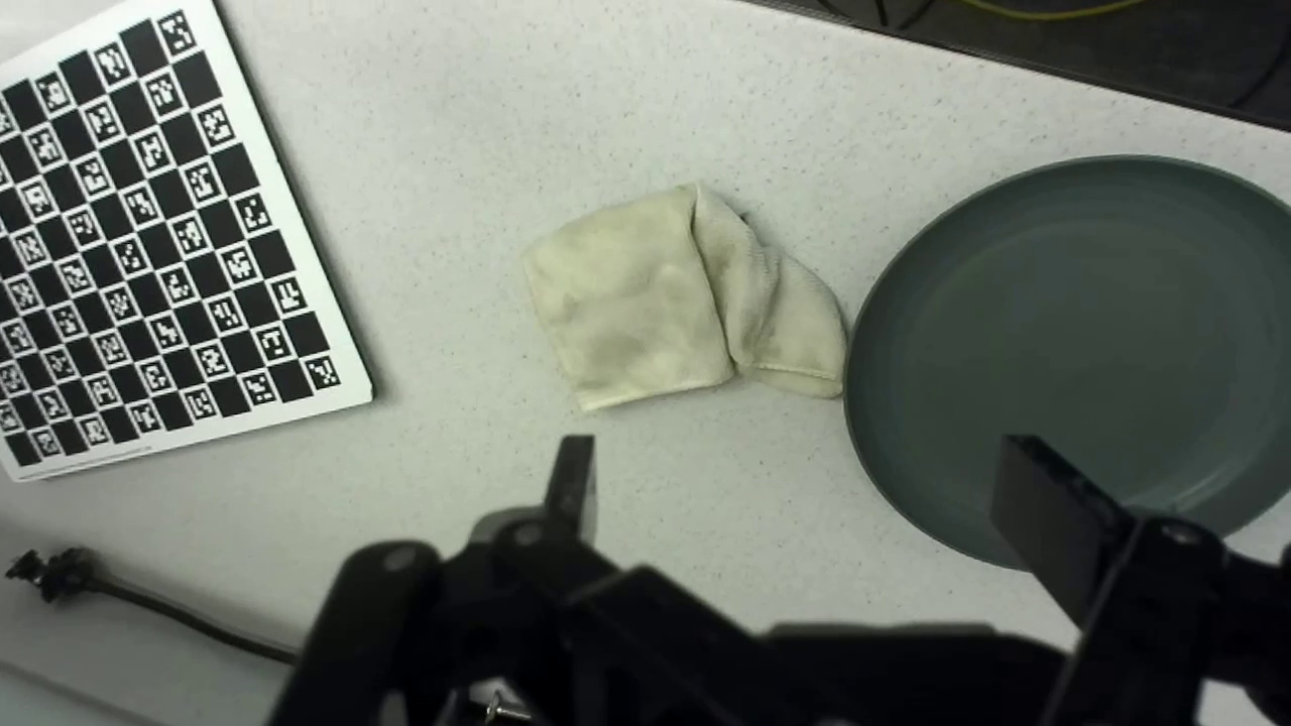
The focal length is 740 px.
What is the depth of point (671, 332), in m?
0.465
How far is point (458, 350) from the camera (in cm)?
53.9
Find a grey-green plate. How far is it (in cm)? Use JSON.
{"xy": [1073, 321], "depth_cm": 42.8}
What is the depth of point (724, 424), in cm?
51.3
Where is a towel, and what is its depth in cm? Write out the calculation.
Location: (674, 306)
Edge pixels: (534, 303), (825, 287)
Apparent size = √((825 − 534)² + (303 − 287)²) = 291 px
True size ≈ 18.1 cm
Distance from the camera = focal length × true size / apparent size = 740 × 18.1 / 291 = 46.0 cm
